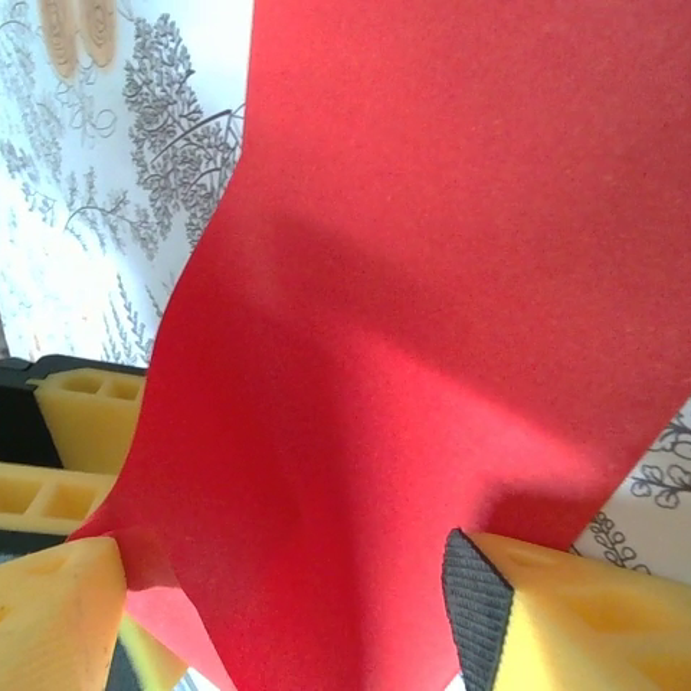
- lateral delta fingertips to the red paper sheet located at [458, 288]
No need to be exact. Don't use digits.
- Right one inch.
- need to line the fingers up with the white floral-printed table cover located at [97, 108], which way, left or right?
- Left.
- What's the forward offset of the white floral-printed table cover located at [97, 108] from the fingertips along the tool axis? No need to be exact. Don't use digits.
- Five inches.
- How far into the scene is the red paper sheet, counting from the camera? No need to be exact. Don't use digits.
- Three inches.
